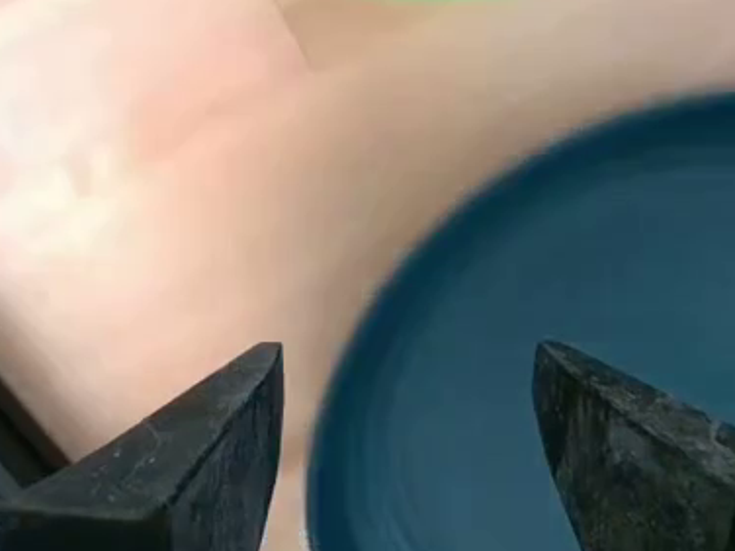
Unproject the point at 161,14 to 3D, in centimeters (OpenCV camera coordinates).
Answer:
(-4.8, -6.0, 14.4)

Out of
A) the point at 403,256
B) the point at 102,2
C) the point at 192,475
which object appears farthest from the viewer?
the point at 403,256

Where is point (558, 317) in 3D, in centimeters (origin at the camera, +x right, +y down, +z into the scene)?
(5.2, 1.1, 17.2)

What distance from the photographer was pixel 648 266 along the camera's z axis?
171 millimetres

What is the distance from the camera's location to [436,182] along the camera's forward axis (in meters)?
0.162

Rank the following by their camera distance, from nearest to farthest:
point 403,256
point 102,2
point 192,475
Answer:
point 192,475, point 102,2, point 403,256

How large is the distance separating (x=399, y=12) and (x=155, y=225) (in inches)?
3.14

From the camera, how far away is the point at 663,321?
176 millimetres

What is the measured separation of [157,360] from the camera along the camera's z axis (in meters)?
0.174

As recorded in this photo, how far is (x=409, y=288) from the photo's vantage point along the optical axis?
16.9 centimetres

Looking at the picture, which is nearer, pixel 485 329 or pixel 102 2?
pixel 102 2

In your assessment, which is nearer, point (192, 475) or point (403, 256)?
point (192, 475)

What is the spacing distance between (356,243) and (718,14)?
0.105 m

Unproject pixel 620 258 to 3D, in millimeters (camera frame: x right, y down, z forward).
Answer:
(68, -5, 169)

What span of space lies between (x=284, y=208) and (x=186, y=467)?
0.345 ft

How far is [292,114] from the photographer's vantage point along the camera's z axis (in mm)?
154

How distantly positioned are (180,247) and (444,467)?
97 mm

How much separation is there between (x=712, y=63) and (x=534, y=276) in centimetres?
6.9

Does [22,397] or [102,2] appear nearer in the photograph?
[102,2]

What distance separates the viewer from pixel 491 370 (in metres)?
0.175

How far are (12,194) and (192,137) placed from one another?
4.7 cm

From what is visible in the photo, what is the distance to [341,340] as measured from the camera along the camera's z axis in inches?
6.90

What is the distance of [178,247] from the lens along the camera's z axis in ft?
0.535
